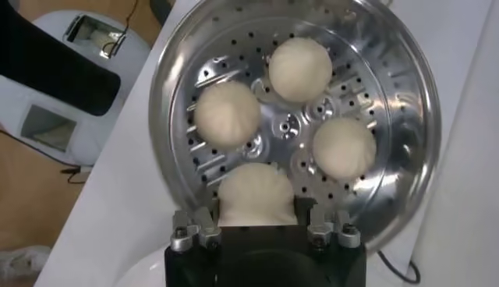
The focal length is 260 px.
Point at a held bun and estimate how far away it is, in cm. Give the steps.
Location: (256, 195)
Endpoints: (218, 195), (294, 193)
Size in the image = sqrt((294 - 218)**2 + (195 - 193)**2) = 76 px
Real size ~ 6.9 cm
Depth = focal length * real size / size in the image = 260 * 6.9 / 76 = 23.6 cm
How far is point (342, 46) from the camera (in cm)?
33.0
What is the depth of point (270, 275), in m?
0.12
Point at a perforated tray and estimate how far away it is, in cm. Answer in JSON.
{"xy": [290, 125], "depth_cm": 31.9}
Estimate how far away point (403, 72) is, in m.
0.29
